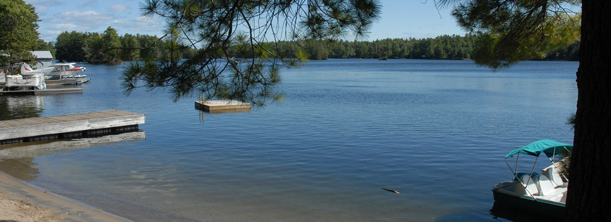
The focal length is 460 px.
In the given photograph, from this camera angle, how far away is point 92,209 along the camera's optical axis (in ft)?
27.3

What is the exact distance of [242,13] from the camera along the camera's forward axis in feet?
18.8

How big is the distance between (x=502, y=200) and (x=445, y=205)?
109cm

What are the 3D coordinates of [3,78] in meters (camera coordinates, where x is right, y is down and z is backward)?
(-26.03, -2.80, -39.19)

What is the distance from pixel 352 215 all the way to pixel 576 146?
5.60 metres

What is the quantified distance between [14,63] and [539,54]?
3990 cm

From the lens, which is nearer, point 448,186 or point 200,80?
point 200,80

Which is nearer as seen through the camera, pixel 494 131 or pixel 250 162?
pixel 250 162

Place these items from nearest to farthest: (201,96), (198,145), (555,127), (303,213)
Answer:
(201,96)
(303,213)
(198,145)
(555,127)

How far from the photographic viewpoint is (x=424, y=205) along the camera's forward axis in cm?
912

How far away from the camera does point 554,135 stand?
16.5m

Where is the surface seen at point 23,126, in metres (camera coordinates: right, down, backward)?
(-8.96, 0.48, -14.45)

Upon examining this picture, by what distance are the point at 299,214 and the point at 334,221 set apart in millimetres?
725

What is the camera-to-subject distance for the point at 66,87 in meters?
37.2

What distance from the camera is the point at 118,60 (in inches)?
209

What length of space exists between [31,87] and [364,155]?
1178 inches

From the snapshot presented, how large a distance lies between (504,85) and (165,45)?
39654 mm

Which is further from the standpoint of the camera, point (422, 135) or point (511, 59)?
point (422, 135)

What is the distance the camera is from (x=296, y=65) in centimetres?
616

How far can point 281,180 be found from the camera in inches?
423

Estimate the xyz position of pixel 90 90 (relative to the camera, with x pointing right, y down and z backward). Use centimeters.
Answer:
(-1842, -179, -3906)

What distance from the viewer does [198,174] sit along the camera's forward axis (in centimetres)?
1127

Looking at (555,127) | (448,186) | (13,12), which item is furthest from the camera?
(13,12)
